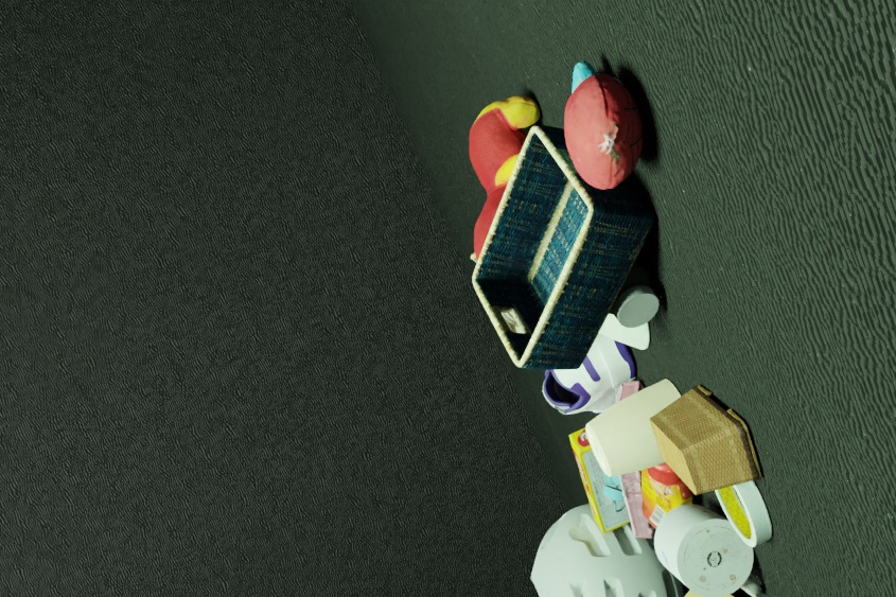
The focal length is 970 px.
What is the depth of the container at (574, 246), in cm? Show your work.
Endpoints: (622, 189), (531, 370)
Real size ≈ 19.1 cm
Apparent size = √((622 − 531)² + (370 − 189)²) = 203 px
Distance from the camera = focal length × real size / apparent size = 970 × 19.1 / 203 = 91.3 cm
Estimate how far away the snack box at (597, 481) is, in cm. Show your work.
Endpoints: (581, 428), (613, 531)
Real size ≈ 15.9 cm
Apparent size = √((613 − 581)² + (531 − 428)²) = 108 px
Distance from the camera = focal length × real size / apparent size = 970 × 15.9 / 108 = 142.8 cm
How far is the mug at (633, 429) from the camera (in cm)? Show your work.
Endpoints: (588, 438), (681, 395)
Real size ≈ 11.4 cm
Apparent size = √((681 − 588)² + (438 − 395)²) = 102 px
Distance from the camera = focal length × real size / apparent size = 970 × 11.4 / 102 = 108.4 cm
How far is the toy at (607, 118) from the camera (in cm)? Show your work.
Endpoints: (603, 73), (602, 190)
Real size ≈ 9.5 cm
Apparent size = √((603 − 602)² + (190 − 73)²) = 117 px
Distance from the camera = focal length × real size / apparent size = 970 × 9.5 / 117 = 78.8 cm
